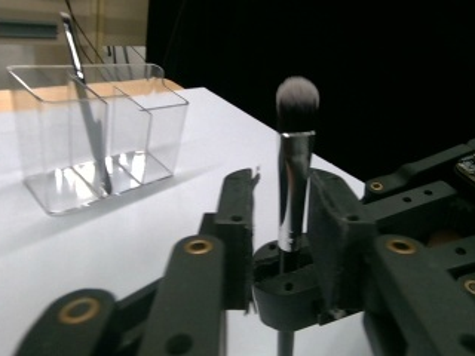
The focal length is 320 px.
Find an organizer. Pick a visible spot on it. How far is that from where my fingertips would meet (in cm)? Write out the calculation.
Where the fingertips would meet: pixel (277, 196), depth ≈ 11.2 cm
Organizer: pixel (100, 123), depth ≈ 24.1 cm
Ahead = object depth - fingertip depth = 24.1 - 11.2 = 12.9 cm
Right of the fingertips ≈ -12.1 cm
Down from the fingertips ≈ -4.7 cm
Distance = √(ahead² + right² + down²) = √(12.9² + (-12.1)² + (-4.7)²) = 18.3 cm
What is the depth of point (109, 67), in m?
0.28
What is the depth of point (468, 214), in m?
0.13
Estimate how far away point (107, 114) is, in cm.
24.0
